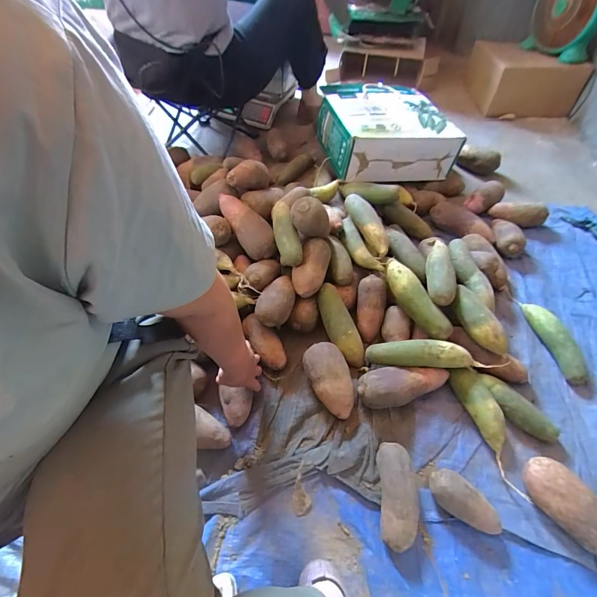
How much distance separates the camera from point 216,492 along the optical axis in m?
0.60

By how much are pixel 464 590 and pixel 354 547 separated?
17.4 cm

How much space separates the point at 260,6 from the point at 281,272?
799 millimetres

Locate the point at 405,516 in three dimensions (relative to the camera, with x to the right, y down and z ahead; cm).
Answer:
(17.4, 35.1, 53.9)

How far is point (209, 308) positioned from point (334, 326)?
41.7 centimetres

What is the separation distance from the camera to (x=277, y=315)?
2.306ft

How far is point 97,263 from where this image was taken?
163 millimetres

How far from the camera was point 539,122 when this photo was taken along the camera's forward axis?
4.131 feet

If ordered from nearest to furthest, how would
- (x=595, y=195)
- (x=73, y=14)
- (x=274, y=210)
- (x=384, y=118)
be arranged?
(x=73, y=14)
(x=274, y=210)
(x=384, y=118)
(x=595, y=195)

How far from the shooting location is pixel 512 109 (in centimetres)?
126.5

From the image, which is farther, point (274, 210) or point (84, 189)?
point (274, 210)

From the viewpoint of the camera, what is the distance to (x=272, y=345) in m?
0.72

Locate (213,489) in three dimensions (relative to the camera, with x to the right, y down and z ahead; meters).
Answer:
(-0.151, 0.340, 0.599)

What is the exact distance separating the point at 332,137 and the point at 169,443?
3.012 ft

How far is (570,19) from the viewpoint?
3.743 ft

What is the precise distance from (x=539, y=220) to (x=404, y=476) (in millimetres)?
818

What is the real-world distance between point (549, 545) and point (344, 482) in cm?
34.0

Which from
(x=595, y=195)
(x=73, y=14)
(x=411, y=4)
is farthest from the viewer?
(x=411, y=4)

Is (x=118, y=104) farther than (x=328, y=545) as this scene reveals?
No

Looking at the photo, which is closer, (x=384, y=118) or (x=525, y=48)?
(x=384, y=118)

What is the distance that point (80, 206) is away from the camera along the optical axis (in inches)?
5.73

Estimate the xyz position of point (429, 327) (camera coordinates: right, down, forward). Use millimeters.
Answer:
(275, 60, 698)

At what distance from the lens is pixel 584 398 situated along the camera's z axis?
0.68 m
